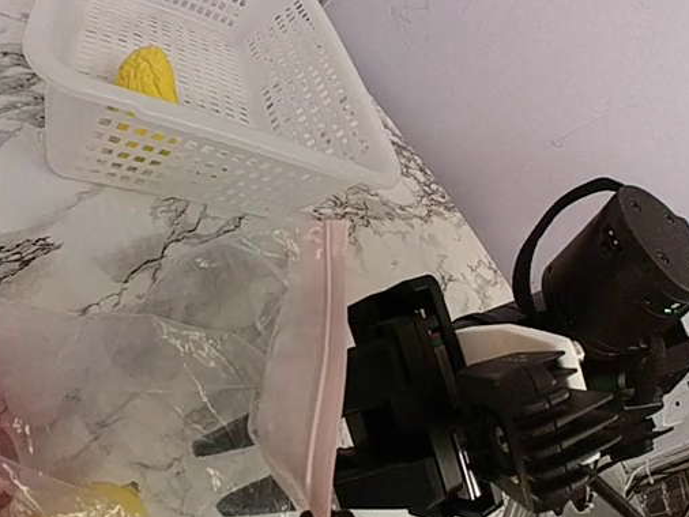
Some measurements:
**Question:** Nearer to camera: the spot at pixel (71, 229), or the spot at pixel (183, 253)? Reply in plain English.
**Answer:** That would be the spot at pixel (71, 229).

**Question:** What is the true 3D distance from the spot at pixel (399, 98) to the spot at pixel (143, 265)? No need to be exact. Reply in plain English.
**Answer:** They're about 567 millimeters apart.

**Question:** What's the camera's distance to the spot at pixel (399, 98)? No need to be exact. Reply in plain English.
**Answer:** 722 millimeters, roughly.

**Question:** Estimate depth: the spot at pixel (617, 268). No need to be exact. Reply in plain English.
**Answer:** Around 159 millimeters.

